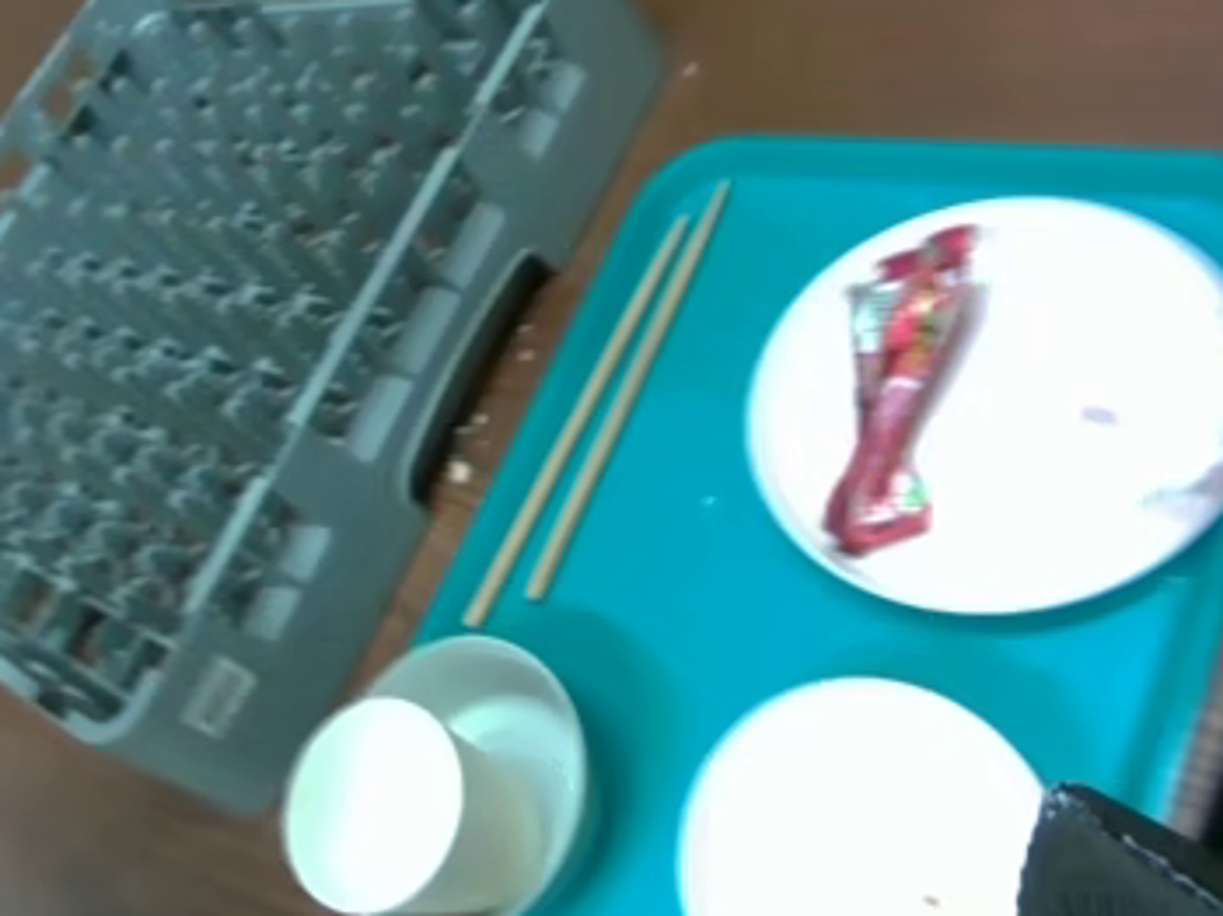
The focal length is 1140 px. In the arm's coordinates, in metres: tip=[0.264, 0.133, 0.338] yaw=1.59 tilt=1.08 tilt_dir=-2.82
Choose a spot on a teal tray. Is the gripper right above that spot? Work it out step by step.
Teal tray: pixel (690, 620)
Spot straight below the gripper: below the picture
Offset right in the picture ≈ -0.093 m
Offset up in the picture ≈ 0.173 m
Picture right, in the arm's axes = (cos(yaw), sin(yaw)) = (cos(1.59), sin(1.59)) = (-0.019, 1.000)
Picture up, in the arm's axes = (-sin(yaw), cos(yaw)) = (-1.000, -0.019)
Move = offset right · picture right + offset up · picture up = -0.093 · (-0.019, 1.000) + 0.173 · (-1.000, -0.019) = (-0.171, -0.096) m
Target = tip + move = (0.264, 0.133) + (-0.171, -0.096) = (0.093, 0.037) m
Distance to move = √((-0.171)² + (-0.096)²) = 0.196 m
Lined up (within 0.02 m)? 0.196 ≥ 0.02, so no
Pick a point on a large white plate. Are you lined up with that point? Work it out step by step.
Large white plate: pixel (1088, 445)
Spot straight below the gripper: below the picture
Offset right in the picture ≈ 0.073 m
Offset up in the picture ≈ 0.208 m
Picture right, in the arm's axes = (cos(yaw), sin(yaw)) = (cos(1.59), sin(1.59)) = (-0.019, 1.000)
Picture up, in the arm's axes = (-sin(yaw), cos(yaw)) = (-1.000, -0.019)
Move = offset right · picture right + offset up · picture up = 0.073 · (-0.019, 1.000) + 0.208 · (-1.000, -0.019) = (-0.209, 0.069) m
Target = tip + move = (0.264, 0.133) + (-0.209, 0.069) = (0.055, 0.202) m
Distance to move = √((-0.209)² + 0.069²) = 0.220 m
Lined up (within 0.02 m)? 0.220 ≥ 0.02, so no
